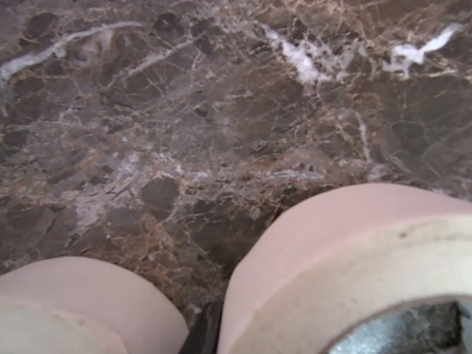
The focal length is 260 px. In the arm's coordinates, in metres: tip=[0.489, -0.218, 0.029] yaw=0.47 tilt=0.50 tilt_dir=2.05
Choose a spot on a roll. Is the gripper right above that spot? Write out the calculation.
Roll: at (467, 251)
Where the gripper would land: (255, 315)
Offset right in the picture ~ 0.053 m
Offset up in the picture ~ 0.030 m
Picture right, in the arm's axes = (cos(yaw), sin(yaw)) = (cos(0.47), sin(0.47)) = (0.892, 0.453)
Picture up, in the arm's axes = (-sin(yaw), cos(yaw)) = (-0.453, 0.892)
Move = offset right * picture right + offset up * picture up = 0.053 * (0.892, 0.453) + 0.030 * (-0.453, 0.892) = (0.034, 0.051) m
Goal = tip + move = (0.489, -0.218) + (0.034, 0.051) = (0.523, -0.167) m
Distance to move = sqrt(0.034**2 + 0.051**2) = 0.061 m
Lined up (within 0.02 m)? 0.061 >= 0.02, so no
